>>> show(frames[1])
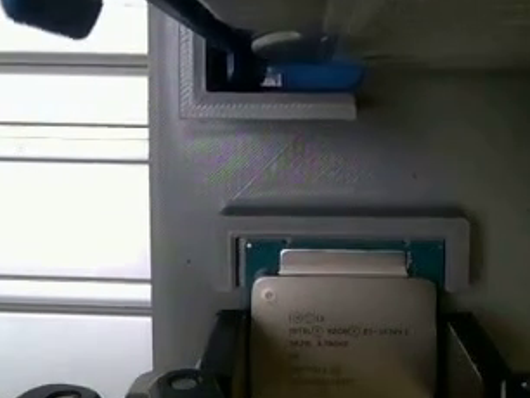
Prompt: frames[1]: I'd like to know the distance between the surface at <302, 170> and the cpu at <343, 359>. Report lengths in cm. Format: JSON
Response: {"value_cm": 4.3}

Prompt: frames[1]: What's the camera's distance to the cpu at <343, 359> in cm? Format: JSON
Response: {"value_cm": 15.0}

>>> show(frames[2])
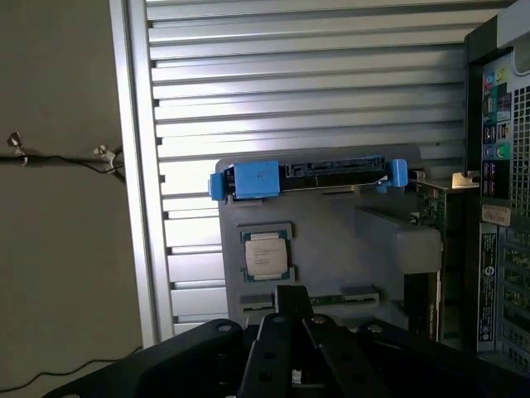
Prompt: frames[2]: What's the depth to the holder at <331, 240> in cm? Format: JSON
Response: {"value_cm": 34.3}

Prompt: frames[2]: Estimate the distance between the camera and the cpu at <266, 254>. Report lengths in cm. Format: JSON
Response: {"value_cm": 32.9}

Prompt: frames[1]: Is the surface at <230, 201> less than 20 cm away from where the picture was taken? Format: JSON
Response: {"value": true}

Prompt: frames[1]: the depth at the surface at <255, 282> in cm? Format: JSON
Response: {"value_cm": 15.3}

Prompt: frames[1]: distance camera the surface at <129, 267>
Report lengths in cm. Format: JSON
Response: {"value_cm": 17.6}

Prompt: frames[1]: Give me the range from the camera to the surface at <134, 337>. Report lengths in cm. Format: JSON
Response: {"value_cm": 17.8}

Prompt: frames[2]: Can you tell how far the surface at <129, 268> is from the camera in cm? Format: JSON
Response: {"value_cm": 116.8}

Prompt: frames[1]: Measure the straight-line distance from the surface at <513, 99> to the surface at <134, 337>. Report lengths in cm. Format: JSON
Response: {"value_cm": 11.1}

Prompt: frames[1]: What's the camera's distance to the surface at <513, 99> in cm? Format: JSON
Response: {"value_cm": 15.6}

